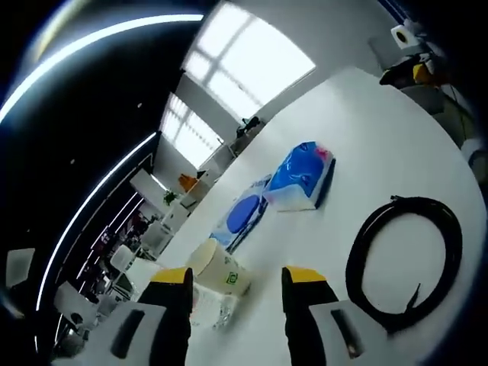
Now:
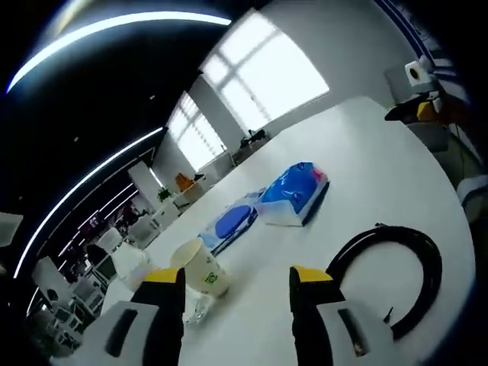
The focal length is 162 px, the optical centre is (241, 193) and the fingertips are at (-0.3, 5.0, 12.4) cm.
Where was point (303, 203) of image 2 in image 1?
[312, 185]
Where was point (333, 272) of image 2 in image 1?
[356, 253]
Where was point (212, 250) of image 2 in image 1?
[227, 247]
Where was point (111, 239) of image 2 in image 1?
[123, 257]
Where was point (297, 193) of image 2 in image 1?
[305, 175]
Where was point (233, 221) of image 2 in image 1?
[244, 213]
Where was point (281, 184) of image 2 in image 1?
[287, 169]
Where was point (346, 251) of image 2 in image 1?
[368, 228]
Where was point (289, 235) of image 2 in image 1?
[303, 221]
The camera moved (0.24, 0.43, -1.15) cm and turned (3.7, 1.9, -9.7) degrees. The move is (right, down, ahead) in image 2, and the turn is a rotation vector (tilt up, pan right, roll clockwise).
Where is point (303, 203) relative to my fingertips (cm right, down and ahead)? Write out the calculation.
In image 1: (312, 185)
Lens distortion: small
Corrected for the turn = (312, 185) rotated by (-3.7, -1.9, 9.7) degrees = (305, 207)
Disparity in y = 207 − 203 = 4 px, too small to triangulate
Estimated depth ≈ 24.8 cm
Right of the camera ≈ 10.0 cm
Down from the camera ≈ 1.7 cm
From the fingertips = (right, down, depth) − fingertips = (10.0, 1.7, 24.8) − (-0.3, 5.0, 12.4) = (10.3, -3.3, 12.4) cm
Is that point where the fingertips would close? no
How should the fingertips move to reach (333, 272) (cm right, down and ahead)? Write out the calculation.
In image 1: (356, 253)
Lens distortion: too large to triangulate
Estimated depth ≈ 13.5 cm
Right of the camera ≈ 9.7 cm
Down from the camera ≈ 8.3 cm
From the fingertips = (right, down, depth) − fingertips = (9.7, 8.3, 13.5) − (-0.3, 5.0, 12.4) = (10.0, 3.3, 1.1) cm
Is that point where the fingertips would close? no
